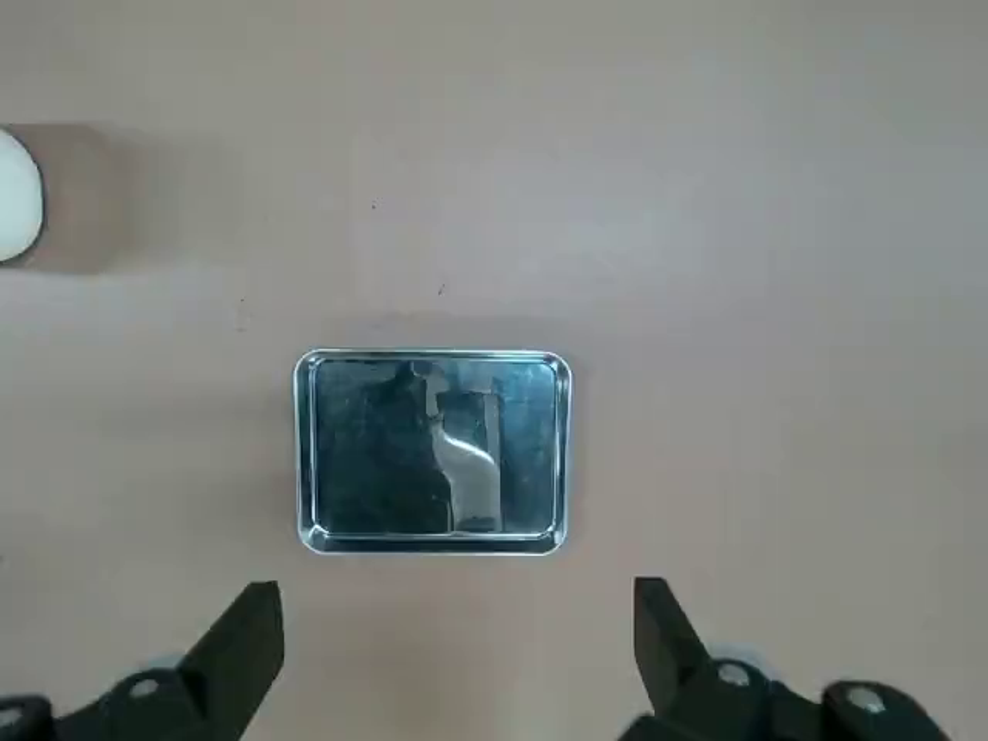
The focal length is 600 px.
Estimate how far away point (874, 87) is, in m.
0.560
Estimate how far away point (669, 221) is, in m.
0.571
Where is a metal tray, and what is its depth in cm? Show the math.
Location: (434, 451)
Endpoints: (297, 449), (568, 452)
Size in pixels = √((568 − 297)² + (452 − 449)²) = 271 px
True size ≈ 26.6 cm
Distance from the camera = focal length × true size / size in pixels = 600 × 26.6 / 271 = 58.9 cm
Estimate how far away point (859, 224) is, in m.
0.575
